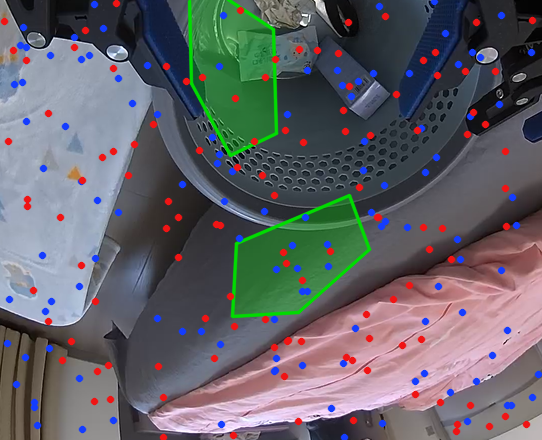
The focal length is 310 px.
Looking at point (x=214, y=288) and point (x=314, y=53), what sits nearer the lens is point (x=314, y=53).
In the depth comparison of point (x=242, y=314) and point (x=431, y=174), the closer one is point (x=431, y=174).
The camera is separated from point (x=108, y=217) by 266mm.
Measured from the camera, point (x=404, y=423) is 2067mm away.
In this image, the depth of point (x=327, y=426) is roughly 1575mm.
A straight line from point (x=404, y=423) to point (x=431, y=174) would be 2735mm long.
